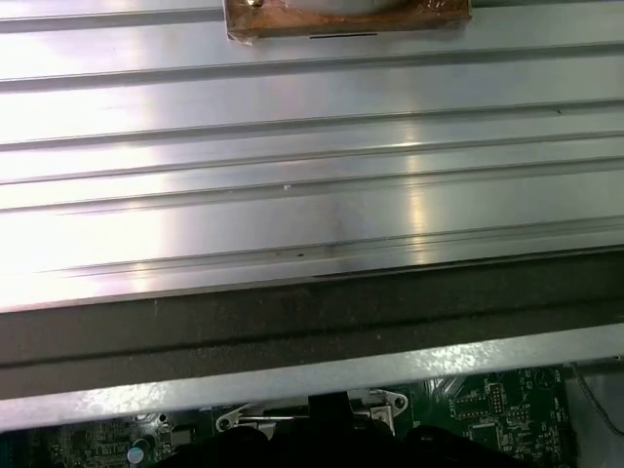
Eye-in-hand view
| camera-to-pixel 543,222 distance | 251 millimetres |
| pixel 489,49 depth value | 253 millimetres |
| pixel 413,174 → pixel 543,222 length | 90 millimetres |
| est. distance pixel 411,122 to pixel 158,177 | 168 millimetres |
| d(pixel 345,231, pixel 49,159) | 191 millimetres |
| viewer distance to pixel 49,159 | 238 millimetres |
